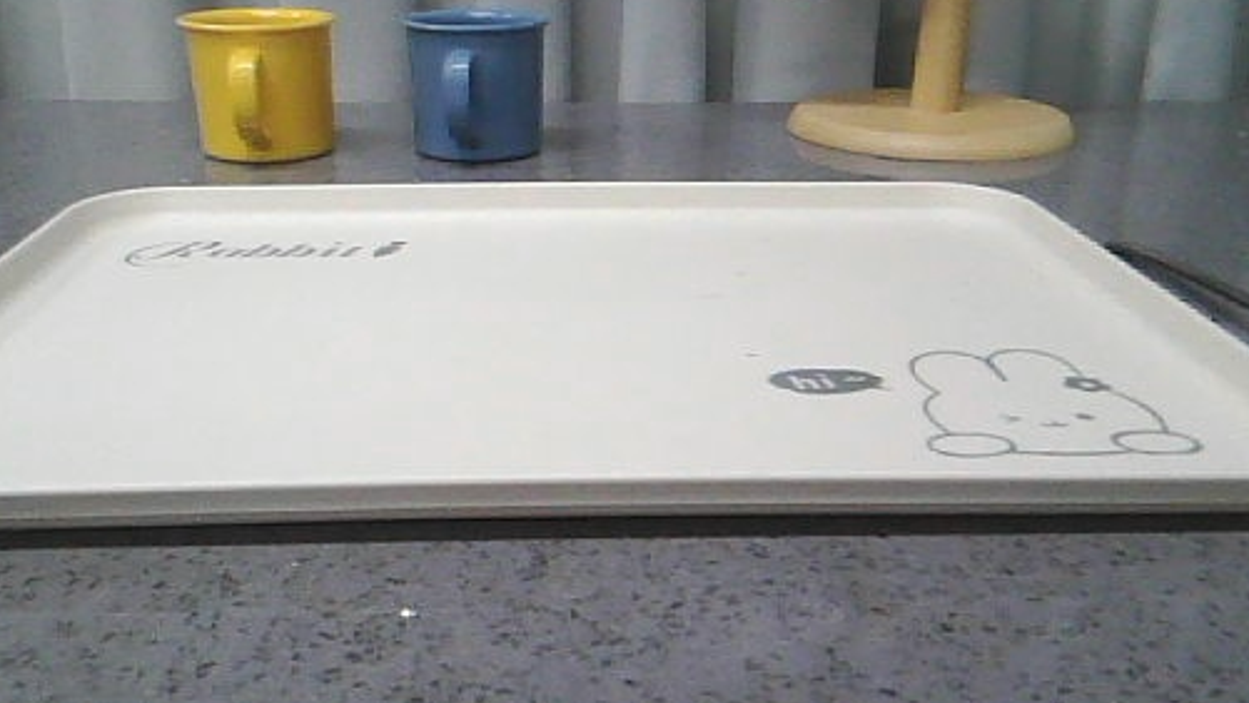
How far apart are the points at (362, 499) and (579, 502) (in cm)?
4.7
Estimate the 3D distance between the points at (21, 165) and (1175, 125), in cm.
77.6
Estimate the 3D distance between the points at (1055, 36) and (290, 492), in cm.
72.1
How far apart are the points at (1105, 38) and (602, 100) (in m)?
0.342
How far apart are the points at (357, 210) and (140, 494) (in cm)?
26.2
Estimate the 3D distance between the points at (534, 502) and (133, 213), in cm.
30.3
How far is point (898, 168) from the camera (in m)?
0.623
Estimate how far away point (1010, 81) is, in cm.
79.0
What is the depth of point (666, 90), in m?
0.771
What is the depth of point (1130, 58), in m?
0.824
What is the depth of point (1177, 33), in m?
0.760
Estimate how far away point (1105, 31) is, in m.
0.826
